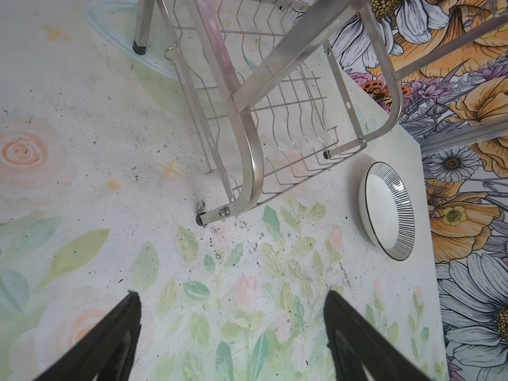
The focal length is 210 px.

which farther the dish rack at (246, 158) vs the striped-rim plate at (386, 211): the striped-rim plate
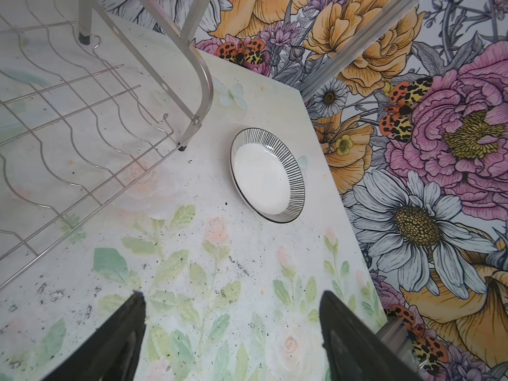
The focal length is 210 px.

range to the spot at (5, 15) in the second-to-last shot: 18.7 cm
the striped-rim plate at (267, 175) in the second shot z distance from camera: 49.2 cm
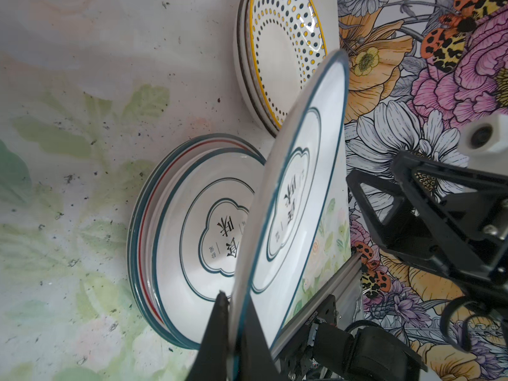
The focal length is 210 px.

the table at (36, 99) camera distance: 13.0 cm
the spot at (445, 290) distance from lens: 55.5 cm
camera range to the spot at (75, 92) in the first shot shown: 21.2 cm
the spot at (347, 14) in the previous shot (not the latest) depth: 59.9 cm
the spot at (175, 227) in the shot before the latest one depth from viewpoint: 32.0 cm
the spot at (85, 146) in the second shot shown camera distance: 27.6 cm
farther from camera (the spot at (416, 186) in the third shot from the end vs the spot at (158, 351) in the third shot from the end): the spot at (416, 186) in the third shot from the end
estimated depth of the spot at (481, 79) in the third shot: 47.0 cm
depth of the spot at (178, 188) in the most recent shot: 17.2 cm
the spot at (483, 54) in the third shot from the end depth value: 54.4 cm
